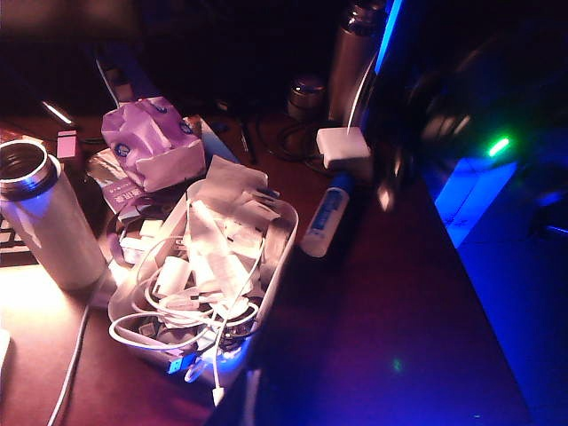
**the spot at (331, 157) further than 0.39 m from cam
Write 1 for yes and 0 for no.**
1

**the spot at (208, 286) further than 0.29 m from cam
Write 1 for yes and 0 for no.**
1

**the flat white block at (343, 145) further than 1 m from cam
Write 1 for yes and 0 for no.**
0

